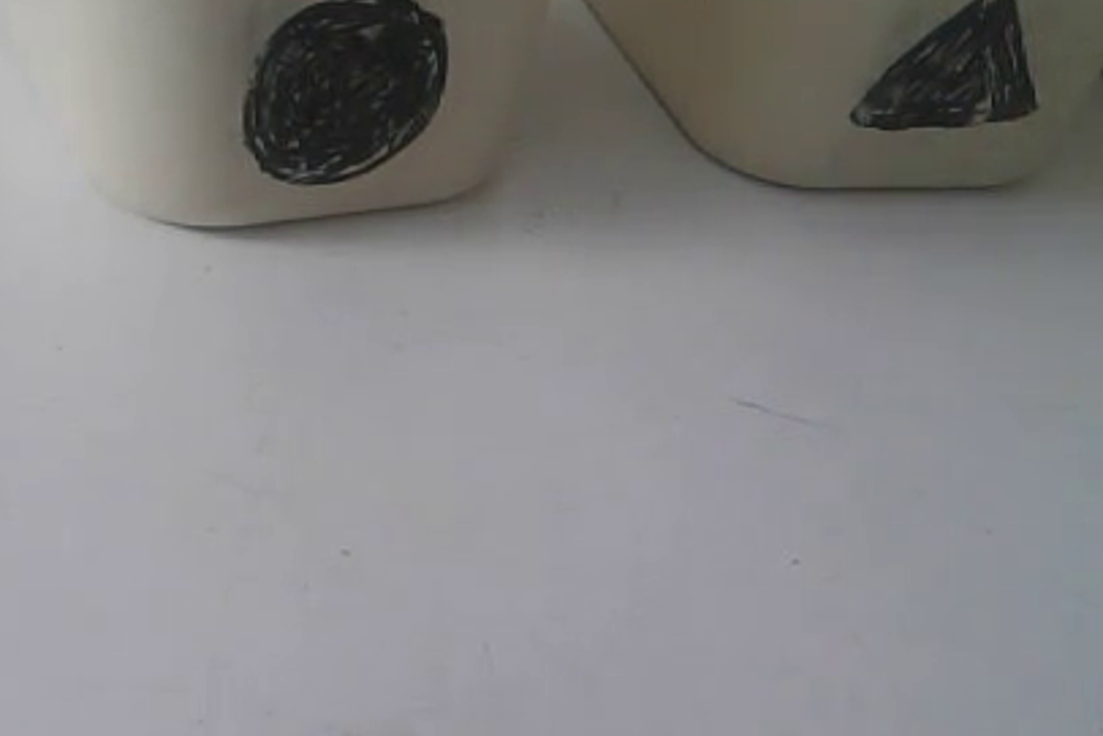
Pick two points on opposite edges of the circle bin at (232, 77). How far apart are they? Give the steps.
Physical size ≈ 18.5 cm
Edges: (25, 59), (528, 59)
Size in pixels = 528 - 25 = 503 px
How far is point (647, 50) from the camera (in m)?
0.613
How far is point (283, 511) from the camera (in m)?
0.374
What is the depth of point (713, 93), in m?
0.555
